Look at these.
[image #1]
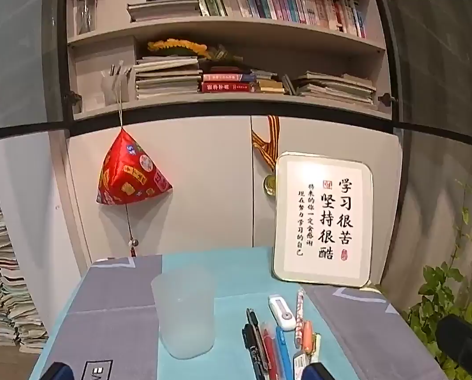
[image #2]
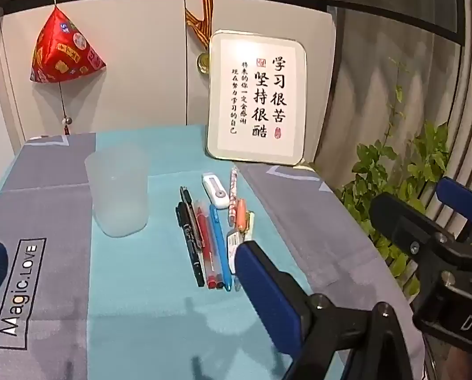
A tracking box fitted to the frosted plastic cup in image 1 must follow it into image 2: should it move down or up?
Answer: Up.
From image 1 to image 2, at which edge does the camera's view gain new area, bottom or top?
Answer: Bottom.
